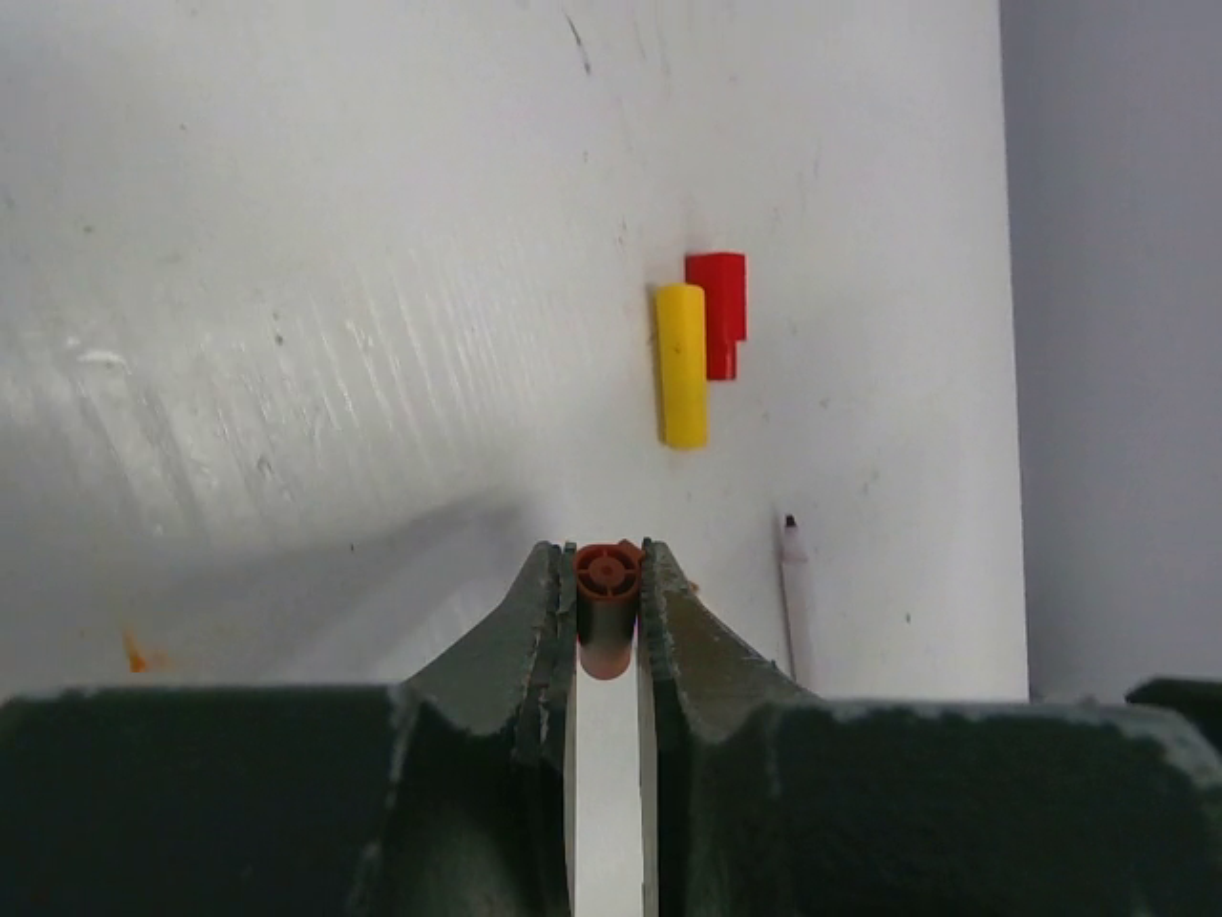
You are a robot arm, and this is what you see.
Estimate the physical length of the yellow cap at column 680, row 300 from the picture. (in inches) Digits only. 1.6
